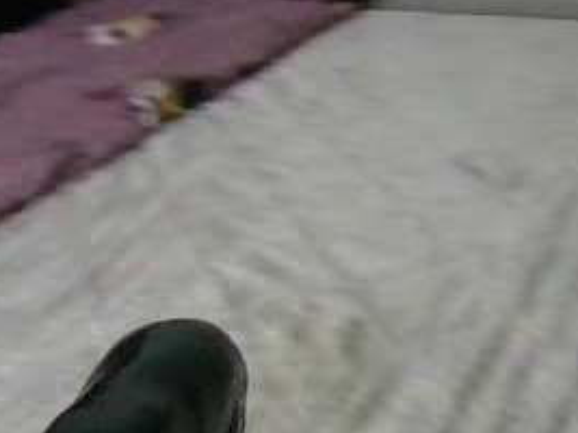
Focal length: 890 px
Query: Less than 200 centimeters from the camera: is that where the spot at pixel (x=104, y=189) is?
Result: Yes
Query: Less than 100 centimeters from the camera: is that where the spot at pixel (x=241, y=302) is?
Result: Yes
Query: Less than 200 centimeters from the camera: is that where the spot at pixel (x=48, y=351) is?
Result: Yes
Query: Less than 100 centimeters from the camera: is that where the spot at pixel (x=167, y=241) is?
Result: Yes
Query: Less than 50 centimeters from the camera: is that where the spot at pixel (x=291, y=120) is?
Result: No
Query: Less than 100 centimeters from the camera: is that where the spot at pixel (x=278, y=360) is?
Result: Yes
